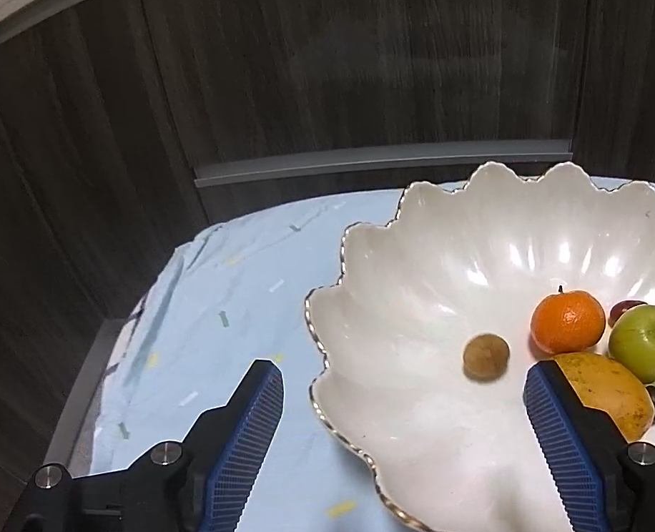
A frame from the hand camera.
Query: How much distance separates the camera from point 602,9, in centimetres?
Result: 41 cm.
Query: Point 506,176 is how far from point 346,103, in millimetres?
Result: 322 mm.
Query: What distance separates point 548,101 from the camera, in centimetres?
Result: 52 cm.
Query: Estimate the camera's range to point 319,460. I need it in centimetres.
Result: 23 cm.
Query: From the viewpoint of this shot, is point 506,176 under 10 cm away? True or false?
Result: False.
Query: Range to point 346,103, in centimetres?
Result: 57 cm.
